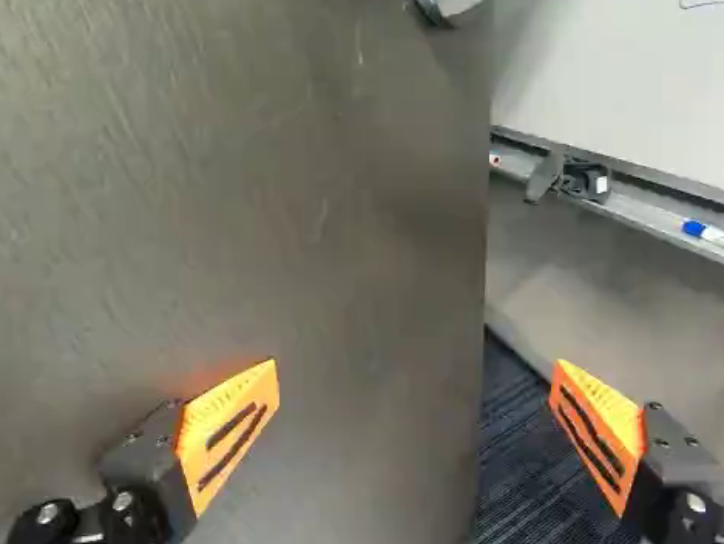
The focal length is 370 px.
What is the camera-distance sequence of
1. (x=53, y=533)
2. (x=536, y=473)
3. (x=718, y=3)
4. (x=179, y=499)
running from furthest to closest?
(x=536, y=473), (x=718, y=3), (x=179, y=499), (x=53, y=533)

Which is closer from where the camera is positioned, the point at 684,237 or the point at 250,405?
the point at 250,405

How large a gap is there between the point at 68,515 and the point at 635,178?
0.739 metres

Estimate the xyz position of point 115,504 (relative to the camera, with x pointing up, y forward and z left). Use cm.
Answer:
(-6.4, 10.6, 6.8)

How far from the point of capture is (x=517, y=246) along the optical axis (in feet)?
3.571

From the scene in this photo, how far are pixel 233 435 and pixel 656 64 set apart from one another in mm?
674

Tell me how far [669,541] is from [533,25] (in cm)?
79.9

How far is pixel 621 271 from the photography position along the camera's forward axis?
0.781 meters

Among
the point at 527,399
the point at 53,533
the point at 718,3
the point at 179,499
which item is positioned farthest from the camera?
the point at 527,399

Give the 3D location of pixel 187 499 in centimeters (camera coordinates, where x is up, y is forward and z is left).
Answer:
(-7.6, 12.6, 5.7)

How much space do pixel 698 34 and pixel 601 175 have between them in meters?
0.219

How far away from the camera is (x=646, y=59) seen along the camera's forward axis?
49.4 cm

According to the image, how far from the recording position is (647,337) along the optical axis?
2.487 ft

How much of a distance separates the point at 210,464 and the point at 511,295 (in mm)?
1163

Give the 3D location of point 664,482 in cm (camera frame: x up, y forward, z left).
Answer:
(-6.3, 9.6, -9.0)

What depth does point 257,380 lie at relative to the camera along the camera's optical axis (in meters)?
0.170

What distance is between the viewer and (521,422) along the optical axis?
0.961 meters

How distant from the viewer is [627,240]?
2.430 ft

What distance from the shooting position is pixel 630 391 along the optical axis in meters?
0.828

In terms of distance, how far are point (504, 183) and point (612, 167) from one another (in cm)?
47.2

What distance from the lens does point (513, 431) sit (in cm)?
94.5

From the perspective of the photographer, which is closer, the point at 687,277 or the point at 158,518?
the point at 158,518
